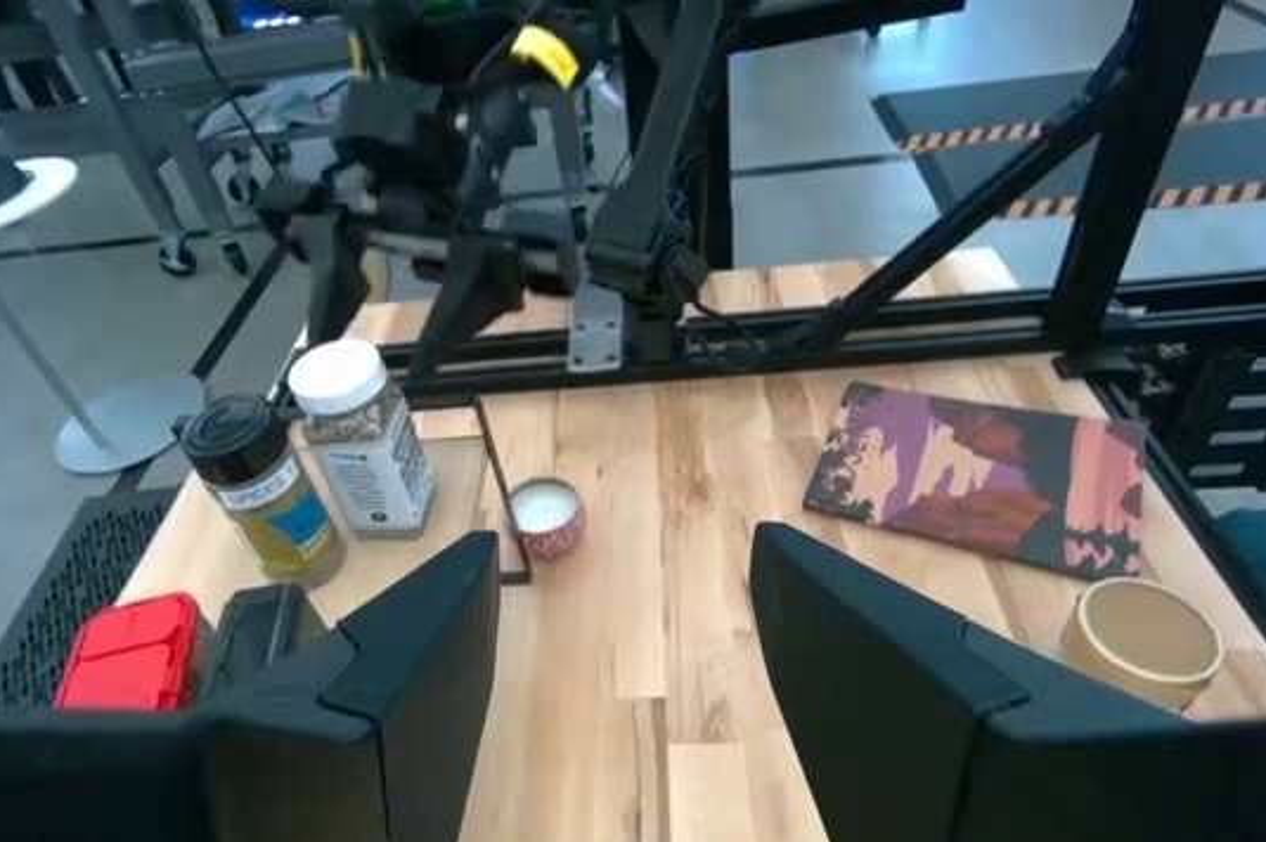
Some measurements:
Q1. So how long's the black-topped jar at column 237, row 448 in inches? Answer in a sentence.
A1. At full length, the black-topped jar at column 237, row 448 measures close to 4.4 inches.

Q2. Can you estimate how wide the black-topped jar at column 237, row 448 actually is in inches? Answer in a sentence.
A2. The true width of the black-topped jar at column 237, row 448 is 1.6 inches.

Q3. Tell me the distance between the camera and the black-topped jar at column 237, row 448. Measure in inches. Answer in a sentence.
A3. The black-topped jar at column 237, row 448 is at a depth of 13.5 inches.

